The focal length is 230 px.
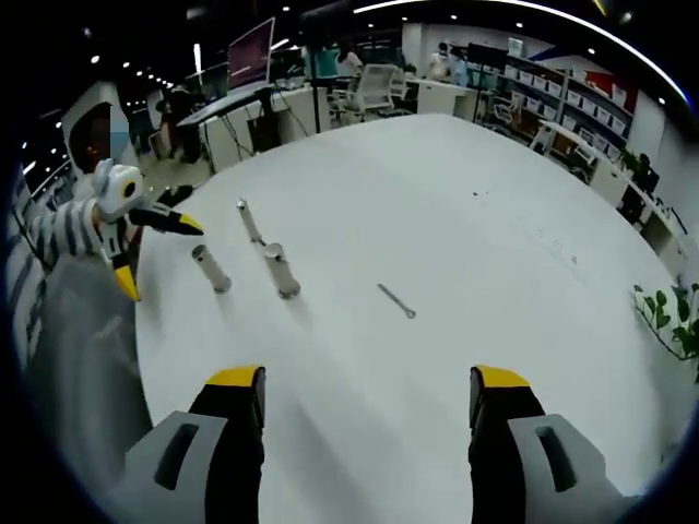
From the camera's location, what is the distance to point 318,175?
41.7cm

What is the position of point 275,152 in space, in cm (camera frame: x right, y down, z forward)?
(-22.1, -29.9, 52.2)

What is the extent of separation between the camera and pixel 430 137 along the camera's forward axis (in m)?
0.576

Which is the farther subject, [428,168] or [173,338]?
[428,168]

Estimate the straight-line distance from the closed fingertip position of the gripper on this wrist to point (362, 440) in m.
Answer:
0.083

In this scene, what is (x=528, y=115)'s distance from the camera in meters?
2.919

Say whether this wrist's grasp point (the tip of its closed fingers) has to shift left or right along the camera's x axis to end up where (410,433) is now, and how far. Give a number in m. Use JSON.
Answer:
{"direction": "right", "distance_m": 0.037}

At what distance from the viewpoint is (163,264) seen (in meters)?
0.280

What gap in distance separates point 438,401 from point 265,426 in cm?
15.2

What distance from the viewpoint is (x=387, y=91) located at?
195.6cm

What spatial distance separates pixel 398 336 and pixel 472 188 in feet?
1.083

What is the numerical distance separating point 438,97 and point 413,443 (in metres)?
3.616

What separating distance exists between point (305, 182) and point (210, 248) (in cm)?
20.6

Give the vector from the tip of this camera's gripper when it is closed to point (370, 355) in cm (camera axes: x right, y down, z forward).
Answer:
(0.5, 1.9, 7.5)

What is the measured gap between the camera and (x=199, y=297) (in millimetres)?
241

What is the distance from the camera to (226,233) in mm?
318

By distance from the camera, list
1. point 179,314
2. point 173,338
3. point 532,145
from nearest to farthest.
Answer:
point 173,338 < point 179,314 < point 532,145

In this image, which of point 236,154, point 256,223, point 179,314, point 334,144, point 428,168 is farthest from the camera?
point 236,154

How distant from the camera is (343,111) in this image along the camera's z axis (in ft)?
6.782

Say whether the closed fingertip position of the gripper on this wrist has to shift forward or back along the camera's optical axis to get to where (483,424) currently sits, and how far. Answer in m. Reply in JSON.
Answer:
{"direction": "back", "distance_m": 0.070}

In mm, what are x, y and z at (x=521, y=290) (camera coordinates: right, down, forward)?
(200, 30, 237)

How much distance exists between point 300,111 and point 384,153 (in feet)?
5.642

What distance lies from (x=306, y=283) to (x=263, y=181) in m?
0.285

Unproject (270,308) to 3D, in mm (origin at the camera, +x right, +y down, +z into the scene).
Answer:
(-97, 44, 233)

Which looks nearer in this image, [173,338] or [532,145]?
[173,338]

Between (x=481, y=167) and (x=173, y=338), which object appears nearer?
(x=173, y=338)

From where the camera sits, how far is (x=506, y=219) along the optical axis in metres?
0.326
